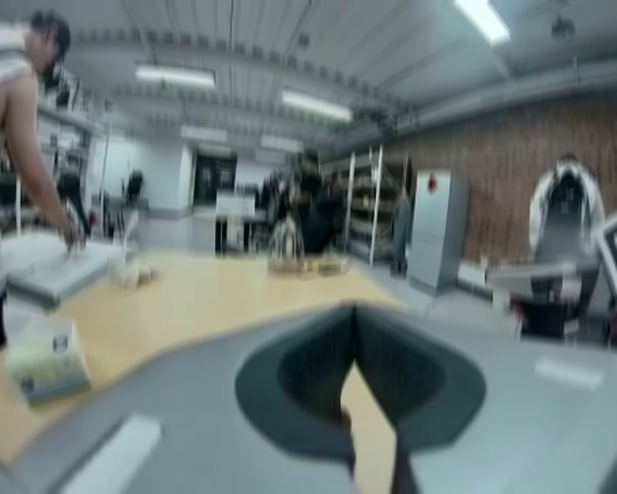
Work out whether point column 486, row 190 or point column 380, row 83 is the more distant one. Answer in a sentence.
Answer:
Comparing how far point column 486, row 190 and point column 380, row 83 are from the camera, the farther is point column 380, row 83.
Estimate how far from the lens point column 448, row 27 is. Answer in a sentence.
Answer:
Looking through the camera, point column 448, row 27 is about 0.94 m away.
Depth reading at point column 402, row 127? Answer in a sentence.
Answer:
The range from the camera to point column 402, row 127 is 2.89 m.
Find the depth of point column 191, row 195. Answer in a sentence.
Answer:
The scene depth at point column 191, row 195 is 5.34 m.
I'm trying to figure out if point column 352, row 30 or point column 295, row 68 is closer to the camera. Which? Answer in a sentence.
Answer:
Comparing point column 352, row 30 with point column 295, row 68, the nearer to the camera is point column 352, row 30.
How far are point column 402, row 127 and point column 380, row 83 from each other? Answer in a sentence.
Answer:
The distance of point column 402, row 127 from point column 380, row 83 is about 0.93 m.
